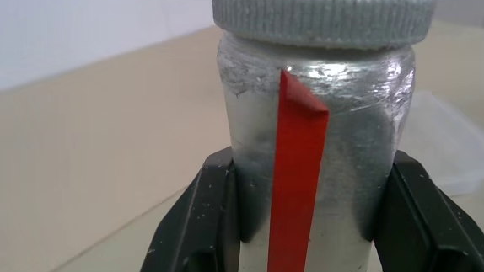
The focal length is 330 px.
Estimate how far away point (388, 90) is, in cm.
6.4
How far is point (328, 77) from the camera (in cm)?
6.1
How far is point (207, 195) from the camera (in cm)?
7.0
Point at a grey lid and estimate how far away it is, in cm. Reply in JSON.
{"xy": [255, 8], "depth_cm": 6.0}
